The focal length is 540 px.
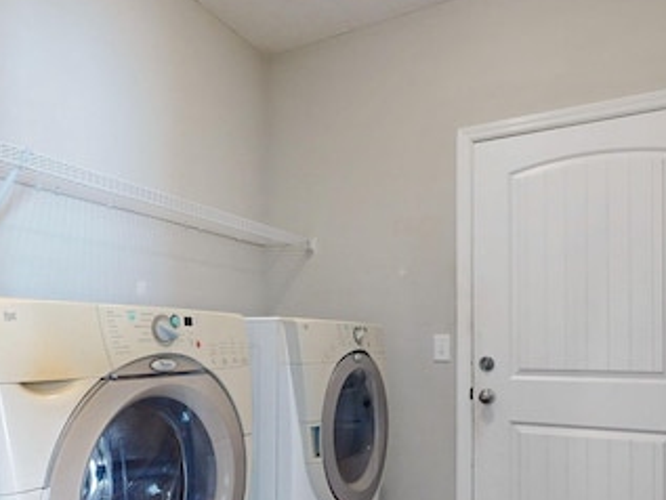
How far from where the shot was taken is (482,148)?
7.35 feet

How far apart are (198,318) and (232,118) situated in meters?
1.62

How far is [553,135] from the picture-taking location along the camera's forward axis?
6.88 feet

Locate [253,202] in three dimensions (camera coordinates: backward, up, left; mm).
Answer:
(-2654, 201, 376)

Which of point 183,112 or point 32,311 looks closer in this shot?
point 32,311

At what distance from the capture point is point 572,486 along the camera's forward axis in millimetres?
1845

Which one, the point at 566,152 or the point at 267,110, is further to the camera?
the point at 267,110

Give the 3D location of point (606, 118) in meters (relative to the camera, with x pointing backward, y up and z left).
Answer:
(-2.01, 0.46, -0.99)

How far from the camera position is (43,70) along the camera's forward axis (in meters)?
1.81

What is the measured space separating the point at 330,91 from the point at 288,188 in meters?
0.48

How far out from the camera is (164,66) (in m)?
2.27

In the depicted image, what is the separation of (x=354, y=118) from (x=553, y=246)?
42.4 inches

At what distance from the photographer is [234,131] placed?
2591 mm

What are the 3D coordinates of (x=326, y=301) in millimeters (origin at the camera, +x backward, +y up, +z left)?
(-2488, -256, 25)

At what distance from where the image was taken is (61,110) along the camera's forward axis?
6.04ft

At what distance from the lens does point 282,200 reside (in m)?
2.70

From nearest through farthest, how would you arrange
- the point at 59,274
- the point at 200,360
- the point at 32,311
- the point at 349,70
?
the point at 32,311, the point at 200,360, the point at 59,274, the point at 349,70

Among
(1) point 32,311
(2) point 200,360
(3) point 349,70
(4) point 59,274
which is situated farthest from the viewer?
(3) point 349,70

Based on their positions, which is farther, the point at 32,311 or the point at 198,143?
the point at 198,143

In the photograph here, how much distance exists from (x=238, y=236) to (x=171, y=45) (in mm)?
791

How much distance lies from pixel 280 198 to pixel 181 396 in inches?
67.1

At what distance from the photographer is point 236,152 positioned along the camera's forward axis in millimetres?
2585

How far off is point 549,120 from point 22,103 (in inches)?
70.2
